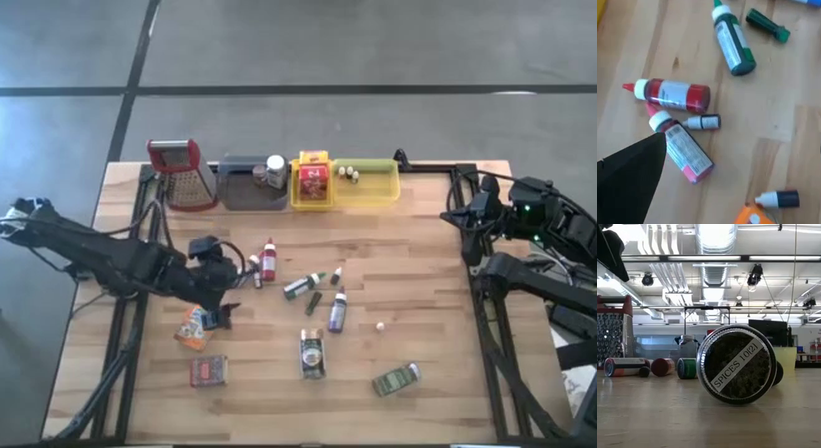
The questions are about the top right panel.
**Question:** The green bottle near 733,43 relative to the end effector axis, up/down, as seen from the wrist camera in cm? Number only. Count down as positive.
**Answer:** -3.4

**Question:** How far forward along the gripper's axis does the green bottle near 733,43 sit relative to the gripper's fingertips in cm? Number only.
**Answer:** 18.4

